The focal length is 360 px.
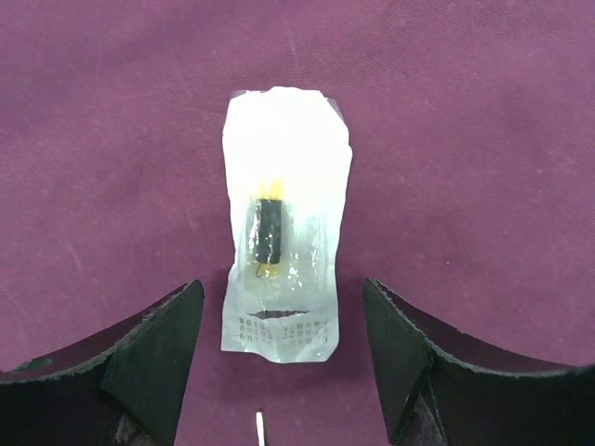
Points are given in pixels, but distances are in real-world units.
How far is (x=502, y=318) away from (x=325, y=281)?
7.6 cm

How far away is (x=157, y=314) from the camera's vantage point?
0.346 feet

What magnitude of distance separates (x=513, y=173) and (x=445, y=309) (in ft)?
0.209

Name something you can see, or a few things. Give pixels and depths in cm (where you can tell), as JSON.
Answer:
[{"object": "drape", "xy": [483, 139], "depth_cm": 15.0}, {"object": "small clear sealed packet", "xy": [284, 232]}]

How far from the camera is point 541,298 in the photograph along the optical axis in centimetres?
15.1

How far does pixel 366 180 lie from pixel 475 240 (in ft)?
0.171

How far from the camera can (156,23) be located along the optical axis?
155 millimetres

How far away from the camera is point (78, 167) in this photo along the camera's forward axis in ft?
0.524

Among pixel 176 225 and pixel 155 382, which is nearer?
pixel 155 382

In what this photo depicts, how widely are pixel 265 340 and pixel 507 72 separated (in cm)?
15.2

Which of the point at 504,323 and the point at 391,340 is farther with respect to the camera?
the point at 504,323

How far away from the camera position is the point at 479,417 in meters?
0.057

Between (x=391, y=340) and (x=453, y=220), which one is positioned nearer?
(x=391, y=340)

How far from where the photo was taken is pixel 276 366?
160mm

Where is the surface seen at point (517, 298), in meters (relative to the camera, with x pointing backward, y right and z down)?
(-0.152, 0.090, 0.031)

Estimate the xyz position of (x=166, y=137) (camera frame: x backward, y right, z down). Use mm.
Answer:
(-157, -59, -38)

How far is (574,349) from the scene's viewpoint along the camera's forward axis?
151 mm

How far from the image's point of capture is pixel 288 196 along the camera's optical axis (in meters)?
0.153
